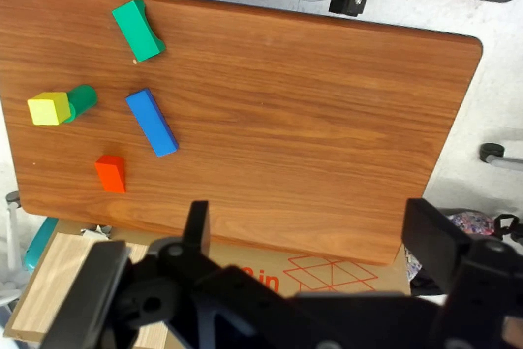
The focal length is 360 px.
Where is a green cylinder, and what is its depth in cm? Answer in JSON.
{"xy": [82, 94], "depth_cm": 45.3}
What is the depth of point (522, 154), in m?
1.150
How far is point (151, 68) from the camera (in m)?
0.454
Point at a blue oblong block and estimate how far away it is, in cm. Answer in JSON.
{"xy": [141, 103], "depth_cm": 46.2}
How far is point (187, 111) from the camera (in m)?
0.476
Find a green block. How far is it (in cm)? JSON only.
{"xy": [146, 44], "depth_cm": 40.9}
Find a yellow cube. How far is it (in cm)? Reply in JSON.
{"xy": [49, 111], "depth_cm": 40.7}
